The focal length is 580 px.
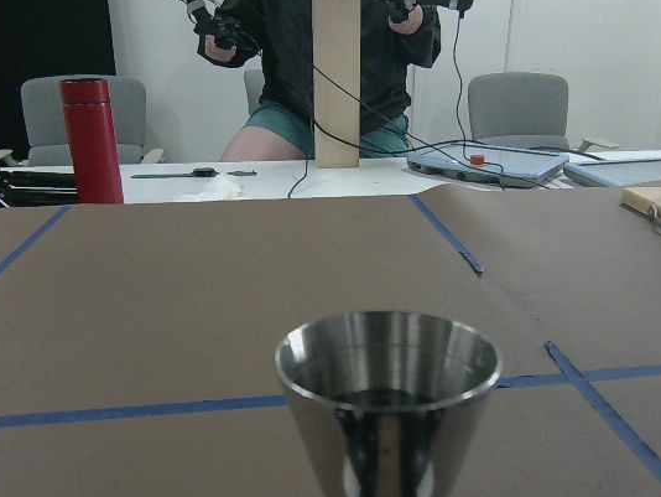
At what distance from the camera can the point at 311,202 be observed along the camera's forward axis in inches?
26.73

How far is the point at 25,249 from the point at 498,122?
2060mm

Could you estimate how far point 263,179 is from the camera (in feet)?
3.956

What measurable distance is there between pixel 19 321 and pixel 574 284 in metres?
0.421

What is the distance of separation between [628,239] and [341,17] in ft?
2.749

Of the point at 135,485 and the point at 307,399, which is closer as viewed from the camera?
the point at 307,399

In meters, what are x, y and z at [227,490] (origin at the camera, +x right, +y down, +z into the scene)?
(-0.047, 0.109, 0.259)

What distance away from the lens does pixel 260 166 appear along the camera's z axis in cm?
131.5

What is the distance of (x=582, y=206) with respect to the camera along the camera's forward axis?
65.9cm

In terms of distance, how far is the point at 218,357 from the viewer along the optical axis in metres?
0.363

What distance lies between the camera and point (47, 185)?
87.7cm

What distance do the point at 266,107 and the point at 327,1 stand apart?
450 mm

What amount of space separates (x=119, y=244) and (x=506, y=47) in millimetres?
2388

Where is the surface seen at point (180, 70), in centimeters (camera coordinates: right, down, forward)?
(-61.0, -72.4, 235.8)

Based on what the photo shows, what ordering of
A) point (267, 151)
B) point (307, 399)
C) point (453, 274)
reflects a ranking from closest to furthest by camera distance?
point (307, 399)
point (453, 274)
point (267, 151)

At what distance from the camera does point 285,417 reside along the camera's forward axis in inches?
12.08

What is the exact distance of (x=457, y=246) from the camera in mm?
543

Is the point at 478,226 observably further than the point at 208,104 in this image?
No

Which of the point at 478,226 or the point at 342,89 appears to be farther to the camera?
the point at 342,89

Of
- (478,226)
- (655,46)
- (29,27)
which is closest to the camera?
(478,226)

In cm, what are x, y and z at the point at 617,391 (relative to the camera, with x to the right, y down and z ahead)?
(16.4, 8.2, 32.6)

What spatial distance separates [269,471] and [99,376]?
136 millimetres

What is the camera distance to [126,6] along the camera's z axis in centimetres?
225.1
